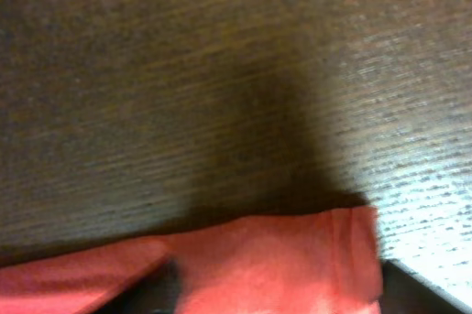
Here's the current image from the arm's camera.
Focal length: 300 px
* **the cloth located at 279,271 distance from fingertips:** 5 mm
